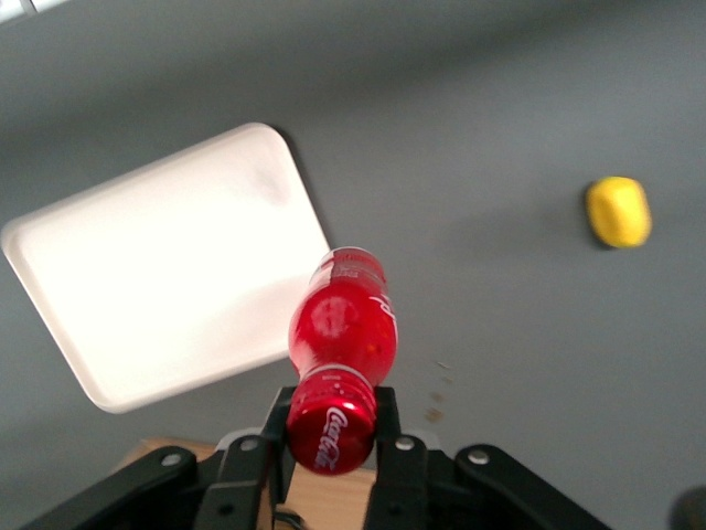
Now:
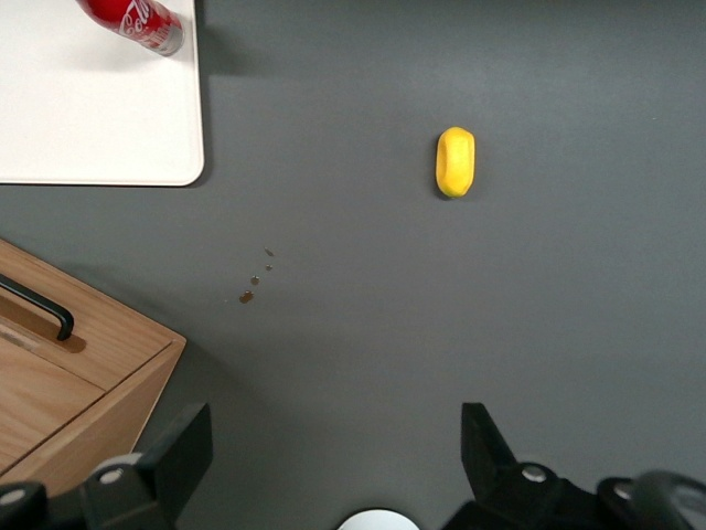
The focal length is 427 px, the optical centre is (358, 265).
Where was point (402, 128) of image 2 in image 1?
[542, 196]
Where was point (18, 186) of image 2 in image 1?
[178, 392]
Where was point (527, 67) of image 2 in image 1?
[661, 80]
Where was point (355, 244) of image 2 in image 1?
[530, 326]
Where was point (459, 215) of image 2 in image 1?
[632, 258]
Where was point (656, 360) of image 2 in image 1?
out of view
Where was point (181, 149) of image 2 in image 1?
hidden
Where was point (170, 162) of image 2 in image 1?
hidden
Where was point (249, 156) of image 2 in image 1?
[393, 282]
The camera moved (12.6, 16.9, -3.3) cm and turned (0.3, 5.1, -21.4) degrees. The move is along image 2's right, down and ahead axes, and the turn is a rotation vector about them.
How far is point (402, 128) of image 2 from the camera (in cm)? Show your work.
Same point in image 1: (542, 196)
Lens distortion: small
With the camera's turn undone = (542, 196) rotated by (-0.3, -5.1, 21.4) degrees = (511, 263)
Disparity in y = 263 - 128 = 135 px
Pixels from centre = 263 - 265 = -2 px
Depth = (focal length * move down - pixels from centre * move ahead) / disparity = (427 * 16.9 - (-2) * (-3.3)) / 135 = (7216.3 - 6.6) / 135 = 7209.7 / 135 = 53.4 cm
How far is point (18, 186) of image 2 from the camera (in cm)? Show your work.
Same point in image 1: (178, 392)
Lens distortion: small
With the camera's turn undone = (178, 392) rotated by (-0.3, -5.1, 21.4) degrees = (95, 315)
Disparity in y = 315 - 186 = 129 px
Pixels from centre = 315 - 265 = 50 px
Depth = (focal length * move down - pixels from centre * move ahead) / disparity = (427 * 16.9 - 50 * (-3.3)) / 129 = (7216.3 - (-165)) / 129 = 7381.3 / 129 = 57.2 cm
